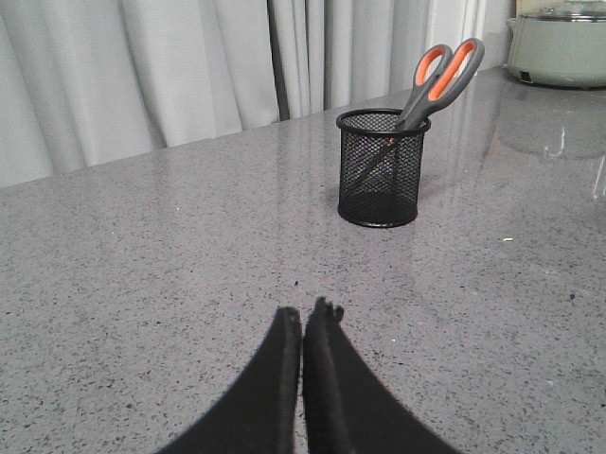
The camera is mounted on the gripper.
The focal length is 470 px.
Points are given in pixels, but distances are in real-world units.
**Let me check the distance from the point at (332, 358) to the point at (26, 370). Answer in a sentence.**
The vector from the point at (332, 358) to the point at (26, 370) has a length of 11.3 inches.

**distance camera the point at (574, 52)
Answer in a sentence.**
As far as I can tell, the point at (574, 52) is 37.2 inches from the camera.

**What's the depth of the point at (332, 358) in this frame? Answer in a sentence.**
The z-distance from the camera to the point at (332, 358) is 3.4 inches.

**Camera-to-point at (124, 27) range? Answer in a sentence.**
Measured from the camera, the point at (124, 27) is 24.0 inches away.

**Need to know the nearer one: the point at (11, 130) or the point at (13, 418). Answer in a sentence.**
When the point at (11, 130) and the point at (13, 418) are compared by distance to the camera, the closer is the point at (13, 418).

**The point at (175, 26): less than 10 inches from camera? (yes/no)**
No.

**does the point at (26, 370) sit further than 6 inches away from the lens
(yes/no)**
Yes.

